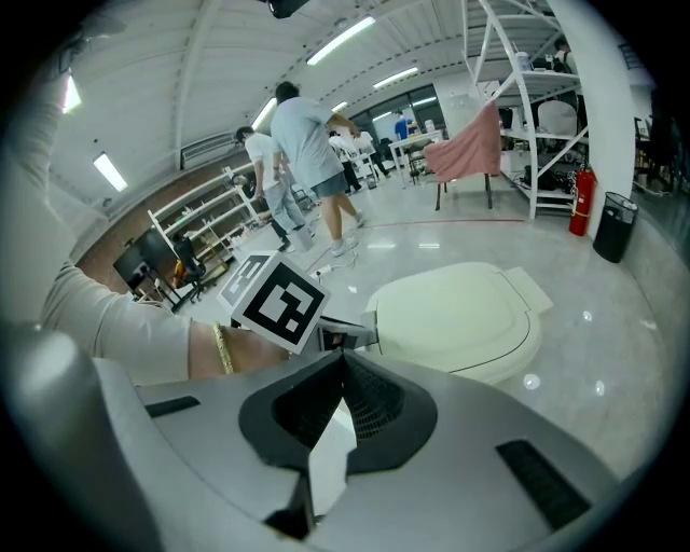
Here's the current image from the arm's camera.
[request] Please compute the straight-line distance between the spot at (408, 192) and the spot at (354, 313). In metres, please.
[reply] 2.19 metres
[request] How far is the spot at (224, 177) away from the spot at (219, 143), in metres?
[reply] 0.83 metres
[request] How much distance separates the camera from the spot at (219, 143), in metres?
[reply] 2.61 metres
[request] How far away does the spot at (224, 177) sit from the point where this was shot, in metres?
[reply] 3.04 metres
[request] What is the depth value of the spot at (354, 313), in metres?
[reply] 0.83 metres
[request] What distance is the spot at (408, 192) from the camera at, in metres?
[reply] 2.22 metres
